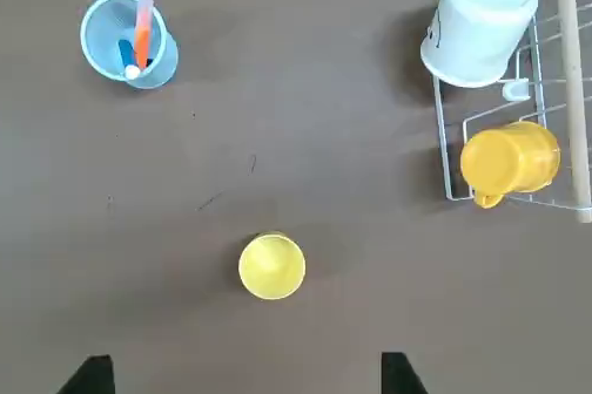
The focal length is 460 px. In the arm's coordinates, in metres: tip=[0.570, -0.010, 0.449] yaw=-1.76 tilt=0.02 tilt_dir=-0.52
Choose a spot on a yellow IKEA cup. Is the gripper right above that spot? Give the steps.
Yellow IKEA cup: at (513, 158)
Where the gripper would land: (269, 205)
Error right in the image: about 0.234 m
Error up in the image: about 0.061 m
Image right, in the arm's axes = (cos(yaw), sin(yaw)) = (cos(-1.76), sin(-1.76)) = (-0.188, -0.982)
Image up, in the arm's axes = (-sin(yaw), cos(yaw)) = (0.982, -0.188)
Move = error right * image right + error up * image up = 0.234 * (-0.188, -0.982) + 0.061 * (0.982, -0.188) = (0.016, -0.241) m
Target = tip + move = (0.570, -0.010) + (0.016, -0.241) = (0.586, -0.251) m
Distance to move = sqrt(0.016^2 + (-0.241)^2) = 0.242 m
Lined up (within 0.02 m)? 0.242 >= 0.02, so no
